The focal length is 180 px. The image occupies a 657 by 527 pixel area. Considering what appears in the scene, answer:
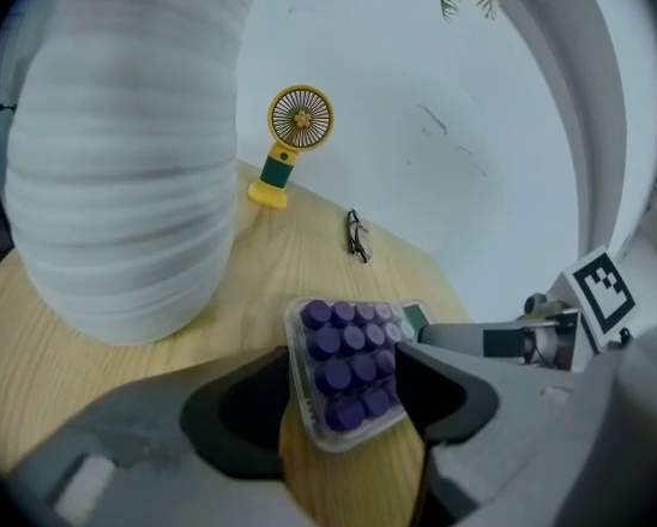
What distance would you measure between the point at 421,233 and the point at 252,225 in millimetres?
380

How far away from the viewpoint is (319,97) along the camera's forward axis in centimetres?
15.3

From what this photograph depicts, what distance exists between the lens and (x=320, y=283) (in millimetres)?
160

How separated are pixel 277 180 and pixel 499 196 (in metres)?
0.522

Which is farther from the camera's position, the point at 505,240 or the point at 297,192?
the point at 505,240

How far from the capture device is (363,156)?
0.288 m

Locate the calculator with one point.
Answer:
(350,369)

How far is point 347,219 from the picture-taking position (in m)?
0.306

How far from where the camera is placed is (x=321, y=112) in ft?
0.537

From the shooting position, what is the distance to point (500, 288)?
0.577 metres

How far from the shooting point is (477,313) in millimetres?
625

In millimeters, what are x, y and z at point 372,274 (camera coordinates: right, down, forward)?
(54, 14, 218)

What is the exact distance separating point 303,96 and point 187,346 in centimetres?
23.5

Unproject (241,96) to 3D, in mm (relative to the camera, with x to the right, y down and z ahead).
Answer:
(-143, -261, 207)

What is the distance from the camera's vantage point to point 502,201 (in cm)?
34.3

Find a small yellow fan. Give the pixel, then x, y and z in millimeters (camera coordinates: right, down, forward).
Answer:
(289,141), at (-46, -140, 180)

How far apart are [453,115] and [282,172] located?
334mm

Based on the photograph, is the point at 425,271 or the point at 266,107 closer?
the point at 266,107

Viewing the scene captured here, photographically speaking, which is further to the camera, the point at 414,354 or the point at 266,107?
the point at 266,107
